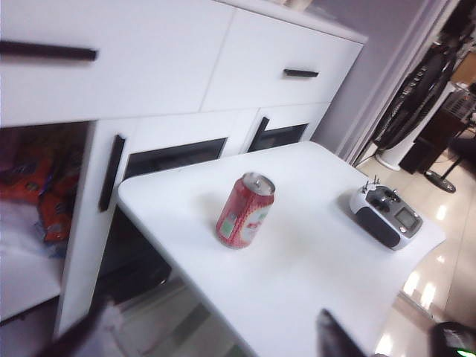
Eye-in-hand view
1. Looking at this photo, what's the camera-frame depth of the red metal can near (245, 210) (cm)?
48.8 cm
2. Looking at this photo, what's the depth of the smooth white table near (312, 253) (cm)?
59.7 cm
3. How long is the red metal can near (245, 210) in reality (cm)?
12.4 cm
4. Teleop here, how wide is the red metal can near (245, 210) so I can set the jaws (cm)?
6.2 cm
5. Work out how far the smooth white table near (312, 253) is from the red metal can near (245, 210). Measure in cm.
18.2 cm
